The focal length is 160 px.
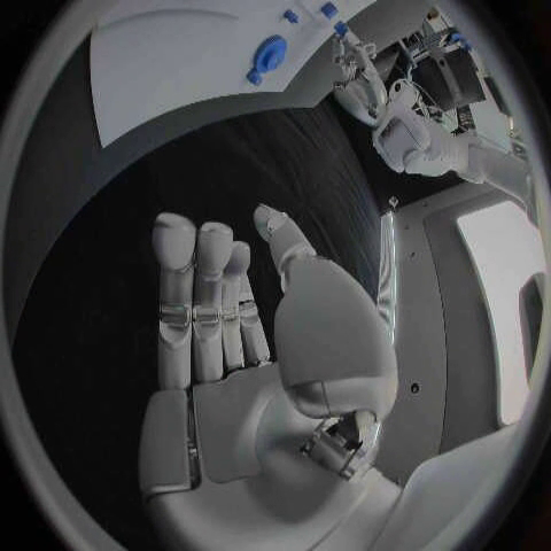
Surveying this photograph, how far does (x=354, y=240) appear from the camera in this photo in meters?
1.47

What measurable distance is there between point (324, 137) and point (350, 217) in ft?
2.50

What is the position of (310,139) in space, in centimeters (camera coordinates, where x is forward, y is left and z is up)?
(115.6, -34.9, 97.1)

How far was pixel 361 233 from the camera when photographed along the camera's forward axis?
5.349 ft

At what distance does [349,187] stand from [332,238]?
845 mm

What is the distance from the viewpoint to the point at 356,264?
4.721 feet

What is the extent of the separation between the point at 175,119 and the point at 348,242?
1491 millimetres

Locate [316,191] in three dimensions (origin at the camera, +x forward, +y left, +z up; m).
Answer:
(1.089, -0.343, 0.515)

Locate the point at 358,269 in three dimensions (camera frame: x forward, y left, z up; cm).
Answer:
(147.1, -91.4, 5.0)

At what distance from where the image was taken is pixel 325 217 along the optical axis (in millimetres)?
1133

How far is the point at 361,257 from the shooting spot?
155.2 centimetres

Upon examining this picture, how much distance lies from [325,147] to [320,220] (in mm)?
798

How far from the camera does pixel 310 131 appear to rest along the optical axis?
1.19m

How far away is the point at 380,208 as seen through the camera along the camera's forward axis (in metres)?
2.57

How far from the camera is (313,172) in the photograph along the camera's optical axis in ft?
3.63

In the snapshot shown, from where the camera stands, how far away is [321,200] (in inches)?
44.38
